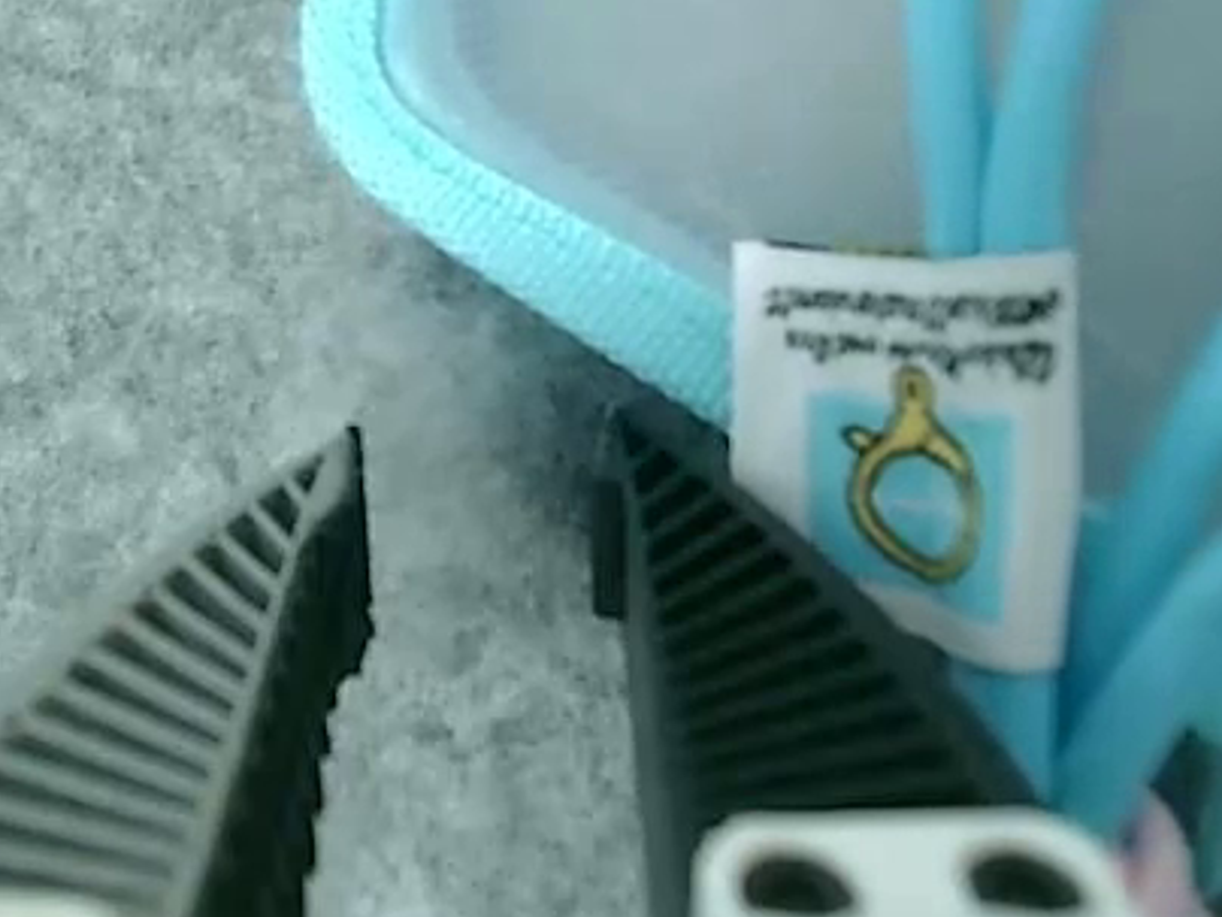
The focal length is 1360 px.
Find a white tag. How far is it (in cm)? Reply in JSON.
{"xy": [902, 385], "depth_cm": 10.1}
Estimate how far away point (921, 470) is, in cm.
10.0
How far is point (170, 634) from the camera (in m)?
0.102
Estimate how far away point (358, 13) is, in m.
0.154
